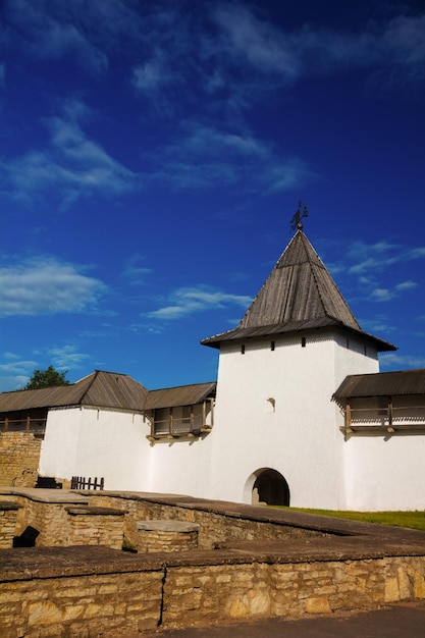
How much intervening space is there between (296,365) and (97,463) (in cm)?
1064

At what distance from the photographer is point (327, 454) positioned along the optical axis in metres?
19.2

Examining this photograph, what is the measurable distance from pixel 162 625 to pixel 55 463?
74.0 feet

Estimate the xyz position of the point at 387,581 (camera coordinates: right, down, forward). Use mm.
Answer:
(1905, 2852, 5930)

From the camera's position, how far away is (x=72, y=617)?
14.0 ft

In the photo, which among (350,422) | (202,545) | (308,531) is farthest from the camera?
(350,422)

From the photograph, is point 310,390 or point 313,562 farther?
point 310,390

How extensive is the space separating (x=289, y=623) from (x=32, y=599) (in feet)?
7.52

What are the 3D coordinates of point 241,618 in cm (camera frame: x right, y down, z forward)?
(26, 270, 493)

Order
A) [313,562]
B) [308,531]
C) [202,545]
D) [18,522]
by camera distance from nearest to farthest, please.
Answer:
[313,562] → [308,531] → [202,545] → [18,522]

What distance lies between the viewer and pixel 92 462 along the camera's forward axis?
25.0m

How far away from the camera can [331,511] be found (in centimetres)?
1728

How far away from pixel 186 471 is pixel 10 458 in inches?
299

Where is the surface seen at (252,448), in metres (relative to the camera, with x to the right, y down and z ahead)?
(1.56, 5.10, 21.44)

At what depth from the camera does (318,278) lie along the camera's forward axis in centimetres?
2334

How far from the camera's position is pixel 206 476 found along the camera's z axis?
2302 cm

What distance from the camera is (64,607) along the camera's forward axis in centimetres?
426

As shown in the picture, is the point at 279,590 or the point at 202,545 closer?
the point at 279,590

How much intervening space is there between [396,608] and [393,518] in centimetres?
936

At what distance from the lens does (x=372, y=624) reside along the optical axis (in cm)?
502

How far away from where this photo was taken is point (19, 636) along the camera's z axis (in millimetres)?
4062

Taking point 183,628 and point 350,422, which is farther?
point 350,422

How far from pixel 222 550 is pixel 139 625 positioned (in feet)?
4.62
